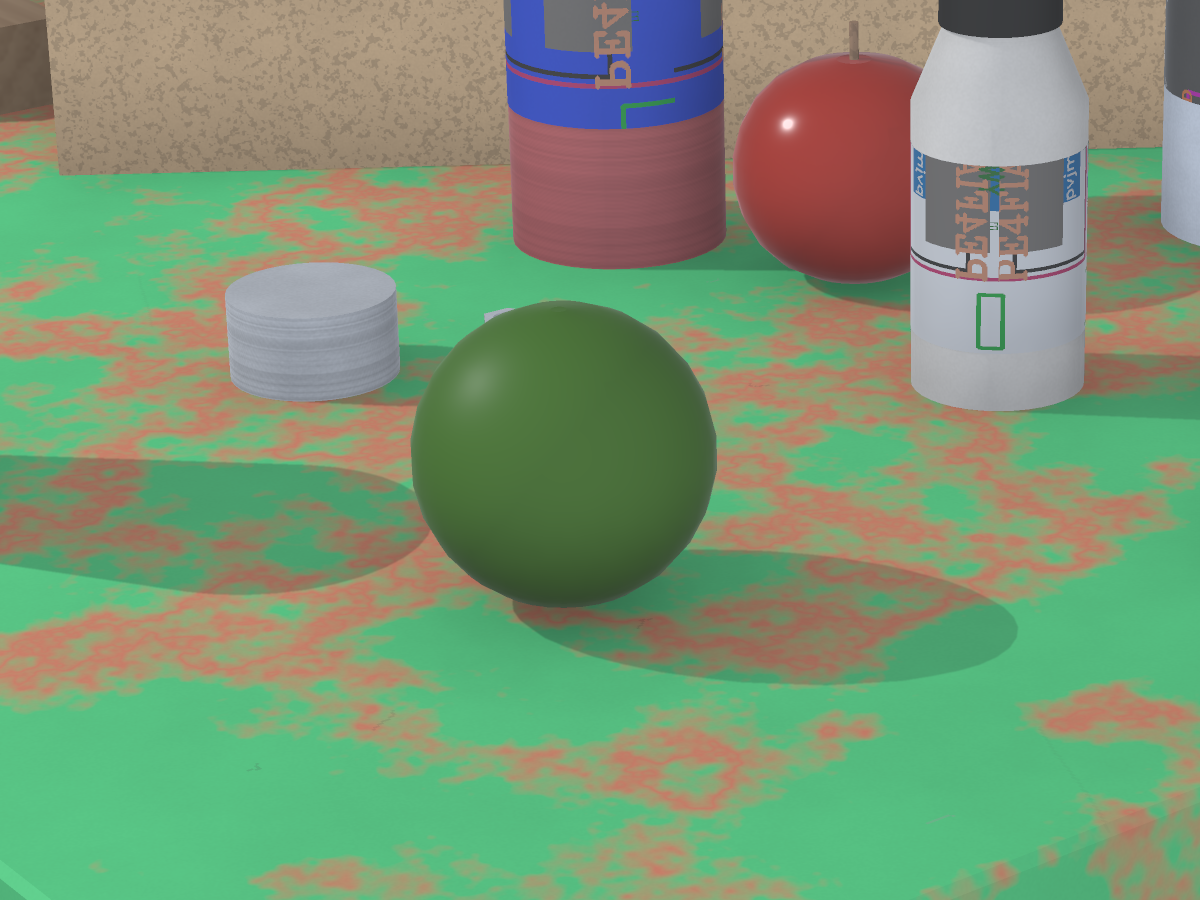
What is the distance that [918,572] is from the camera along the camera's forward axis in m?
0.85

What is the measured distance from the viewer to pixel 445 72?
44.83 inches

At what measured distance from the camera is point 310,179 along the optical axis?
114.0 cm

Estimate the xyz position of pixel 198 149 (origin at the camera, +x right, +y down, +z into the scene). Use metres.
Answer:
(-0.120, -0.090, 1.148)

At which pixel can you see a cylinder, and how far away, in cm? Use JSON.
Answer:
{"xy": [312, 331], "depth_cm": 96.0}

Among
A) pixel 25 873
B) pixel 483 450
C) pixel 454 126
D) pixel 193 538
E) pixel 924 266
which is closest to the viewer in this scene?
pixel 25 873

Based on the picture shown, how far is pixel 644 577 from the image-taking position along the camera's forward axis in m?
0.83

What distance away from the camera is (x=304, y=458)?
931 millimetres

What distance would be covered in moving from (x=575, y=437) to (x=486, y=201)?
320mm

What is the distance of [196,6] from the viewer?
3.714 feet

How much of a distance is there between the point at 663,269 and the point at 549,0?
8.0cm

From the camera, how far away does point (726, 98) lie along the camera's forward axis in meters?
1.14

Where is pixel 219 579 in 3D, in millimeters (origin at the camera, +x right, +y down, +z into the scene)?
(-85, 29, 863)

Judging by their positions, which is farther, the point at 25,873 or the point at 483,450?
the point at 483,450

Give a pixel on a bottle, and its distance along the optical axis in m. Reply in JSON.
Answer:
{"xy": [998, 210], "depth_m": 0.927}

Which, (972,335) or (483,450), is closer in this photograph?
(483,450)

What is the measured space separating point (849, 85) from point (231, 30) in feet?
0.71

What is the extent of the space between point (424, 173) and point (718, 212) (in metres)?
0.11

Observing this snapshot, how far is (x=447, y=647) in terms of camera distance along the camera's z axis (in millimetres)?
826
